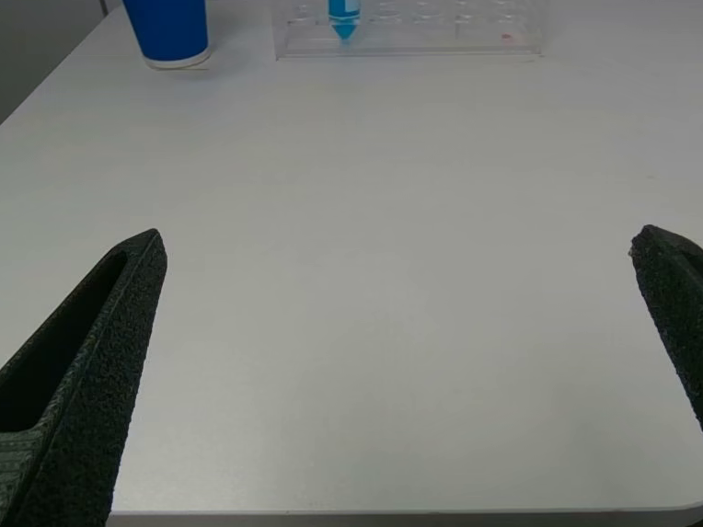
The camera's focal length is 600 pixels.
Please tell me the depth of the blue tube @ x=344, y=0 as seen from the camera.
roughly 52.3 centimetres
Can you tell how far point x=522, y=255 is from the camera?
roughly 32.3 centimetres
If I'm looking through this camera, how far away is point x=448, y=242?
roughly 33.3 centimetres
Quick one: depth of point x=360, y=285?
roughly 31.0 centimetres
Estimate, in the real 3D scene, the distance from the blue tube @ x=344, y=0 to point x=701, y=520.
roughly 46.7 centimetres
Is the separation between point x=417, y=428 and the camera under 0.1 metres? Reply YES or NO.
NO
